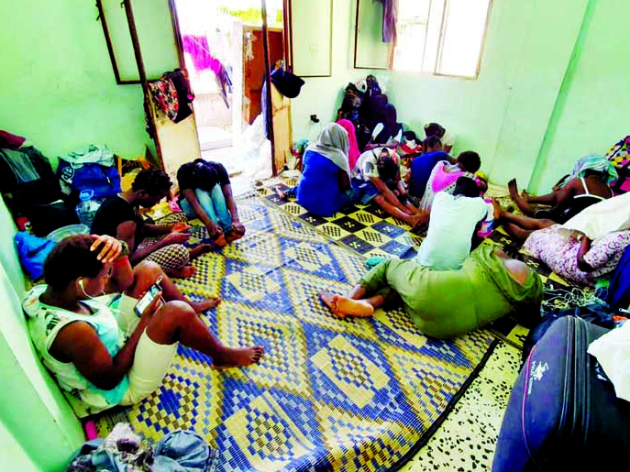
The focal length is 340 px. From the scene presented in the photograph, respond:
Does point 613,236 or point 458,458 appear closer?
point 458,458

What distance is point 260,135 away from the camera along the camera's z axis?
409cm

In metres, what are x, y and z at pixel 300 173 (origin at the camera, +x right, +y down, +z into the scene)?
(-0.14, -0.74, 4.00)

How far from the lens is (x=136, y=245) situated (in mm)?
2437

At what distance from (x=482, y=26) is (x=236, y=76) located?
9.65 feet

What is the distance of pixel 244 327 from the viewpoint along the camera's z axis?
1.93 meters

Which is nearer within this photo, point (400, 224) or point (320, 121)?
point (400, 224)

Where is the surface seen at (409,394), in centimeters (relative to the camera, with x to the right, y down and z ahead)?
(45, 75, 155)

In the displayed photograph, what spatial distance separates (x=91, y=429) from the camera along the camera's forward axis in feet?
4.53

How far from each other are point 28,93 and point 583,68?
15.3 feet

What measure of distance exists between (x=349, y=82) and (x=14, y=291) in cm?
450

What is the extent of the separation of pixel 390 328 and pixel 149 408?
1209mm

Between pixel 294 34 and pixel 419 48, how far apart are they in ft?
5.56

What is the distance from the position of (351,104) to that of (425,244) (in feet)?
10.3

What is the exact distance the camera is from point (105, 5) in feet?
9.13

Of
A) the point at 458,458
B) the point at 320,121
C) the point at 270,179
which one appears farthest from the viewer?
the point at 320,121

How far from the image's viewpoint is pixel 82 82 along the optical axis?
2.91m

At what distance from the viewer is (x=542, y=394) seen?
2.89 ft

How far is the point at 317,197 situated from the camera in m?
3.02

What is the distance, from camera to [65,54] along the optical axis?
278 cm

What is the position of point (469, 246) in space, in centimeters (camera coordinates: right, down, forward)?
(101, 7, 208)

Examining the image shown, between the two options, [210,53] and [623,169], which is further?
[210,53]

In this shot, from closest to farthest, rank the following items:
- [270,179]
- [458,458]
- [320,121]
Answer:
1. [458,458]
2. [270,179]
3. [320,121]
